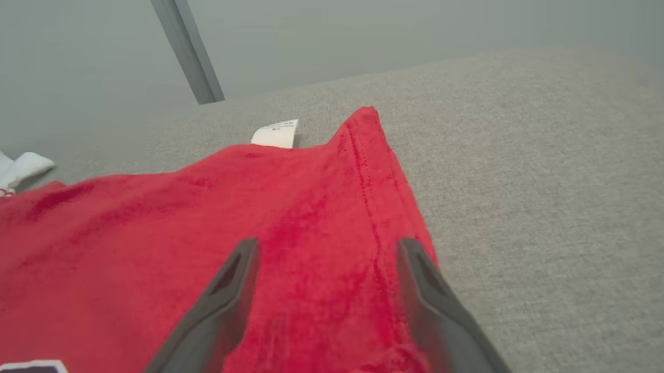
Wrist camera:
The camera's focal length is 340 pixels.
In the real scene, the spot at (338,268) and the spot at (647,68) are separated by 29.6cm, point to point.
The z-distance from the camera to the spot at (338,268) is 13.6cm.
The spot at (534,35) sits 55.2cm from the camera.
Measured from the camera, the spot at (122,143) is 27.3cm away.
